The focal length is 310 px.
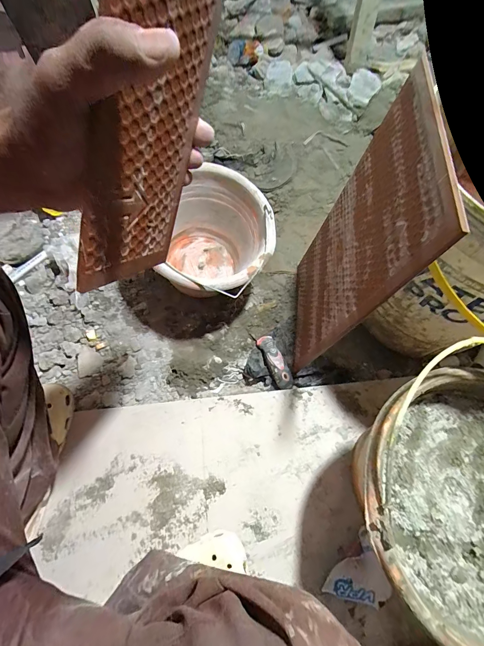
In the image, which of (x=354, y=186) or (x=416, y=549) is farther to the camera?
(x=354, y=186)

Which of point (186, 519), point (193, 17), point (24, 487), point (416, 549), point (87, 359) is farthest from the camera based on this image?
point (87, 359)

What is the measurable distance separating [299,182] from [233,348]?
49.0 centimetres

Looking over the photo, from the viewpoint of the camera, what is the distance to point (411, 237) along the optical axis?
0.293 meters

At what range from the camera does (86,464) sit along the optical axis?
513mm

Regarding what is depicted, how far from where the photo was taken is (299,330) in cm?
60.2

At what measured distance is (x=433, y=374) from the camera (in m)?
0.367

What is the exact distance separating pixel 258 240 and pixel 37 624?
0.572 m

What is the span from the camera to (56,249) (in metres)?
0.651

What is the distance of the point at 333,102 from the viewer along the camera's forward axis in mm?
960

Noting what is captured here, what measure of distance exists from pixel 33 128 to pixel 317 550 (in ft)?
1.943

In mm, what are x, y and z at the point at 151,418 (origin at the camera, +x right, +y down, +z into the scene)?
(-156, 164, 530)

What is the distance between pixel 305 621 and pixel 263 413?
0.371 meters

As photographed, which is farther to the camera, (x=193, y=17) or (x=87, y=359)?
(x=87, y=359)

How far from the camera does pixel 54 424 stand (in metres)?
0.491

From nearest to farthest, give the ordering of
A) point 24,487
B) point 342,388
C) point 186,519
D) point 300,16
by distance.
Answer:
point 24,487 < point 186,519 < point 342,388 < point 300,16

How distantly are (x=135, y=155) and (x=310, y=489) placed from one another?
1.692ft

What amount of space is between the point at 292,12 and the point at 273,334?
4.269 ft

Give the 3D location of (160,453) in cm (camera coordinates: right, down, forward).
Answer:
(-13.6, 21.7, 51.6)

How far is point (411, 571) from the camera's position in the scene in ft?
1.091

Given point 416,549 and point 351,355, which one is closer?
point 416,549

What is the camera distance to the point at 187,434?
0.526 meters

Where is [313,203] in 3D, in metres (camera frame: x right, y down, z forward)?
(0.180, -0.299, 0.778)
